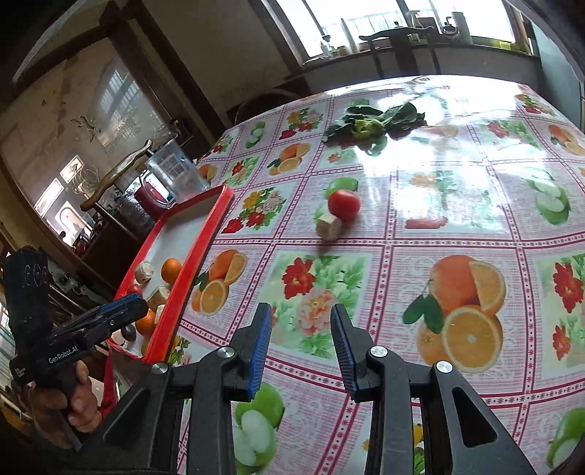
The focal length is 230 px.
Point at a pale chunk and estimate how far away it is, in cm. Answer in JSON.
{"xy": [329, 227], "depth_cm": 20.4}
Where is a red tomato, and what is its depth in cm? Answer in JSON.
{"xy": [343, 204], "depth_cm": 20.7}
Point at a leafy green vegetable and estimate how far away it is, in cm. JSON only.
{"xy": [372, 126], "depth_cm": 28.3}
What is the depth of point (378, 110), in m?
0.317
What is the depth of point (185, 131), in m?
1.363
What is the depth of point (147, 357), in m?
0.179
